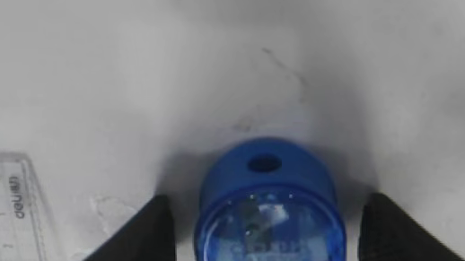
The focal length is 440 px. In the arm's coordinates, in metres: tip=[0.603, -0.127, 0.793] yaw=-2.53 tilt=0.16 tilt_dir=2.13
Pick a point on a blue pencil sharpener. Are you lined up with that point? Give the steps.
Blue pencil sharpener: pixel (270, 235)
Spot straight below the gripper: (265, 207)
Gap right in the image ~ 0.001 m
Gap up in the image ~ 0.010 m, ignoring height (the point only appears below the landing spot because of the viewpoint)
Image right, in the arm's axes = (cos(yaw), sin(yaw)) = (cos(-2.53), sin(-2.53)) = (-0.819, -0.574)
Image up, in the arm's axes = (-sin(yaw), cos(yaw)) = (0.574, -0.819)
Move = gap right * image right + gap up * image up = 0.001 * (-0.819, -0.574) + 0.010 * (0.574, -0.819) = (0.005, -0.009) m
Goal = tip + move = (0.603, -0.127) + (0.005, -0.009) = (0.608, -0.136) m
Length of the move = sqrt(0.005**2 + (-0.009)**2) = 0.010 m
Lined up (within 0.02 m)? 0.010 < 0.02, so yes
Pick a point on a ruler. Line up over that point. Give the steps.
Ruler: pixel (14, 221)
Spot straight below the gripper: (265, 207)
Gap right in the image ~ -0.067 m
Gap up in the image ~ -0.001 m
Image right, in the arm's axes = (cos(yaw), sin(yaw)) = (cos(-2.53), sin(-2.53)) = (-0.819, -0.574)
Image up, in the arm's axes = (-sin(yaw), cos(yaw)) = (0.574, -0.819)
Move = gap right * image right + gap up * image up = -0.067 * (-0.819, -0.574) + (-0.001) * (0.574, -0.819) = (0.054, 0.039) m
Goal = tip + move = (0.603, -0.127) + (0.054, 0.039) = (0.657, -0.088) m
Length of the move = sqrt(0.054**2 + 0.039**2) = 0.067 m
Already lined up (within 0.02 m)? 0.067 >= 0.02, so no
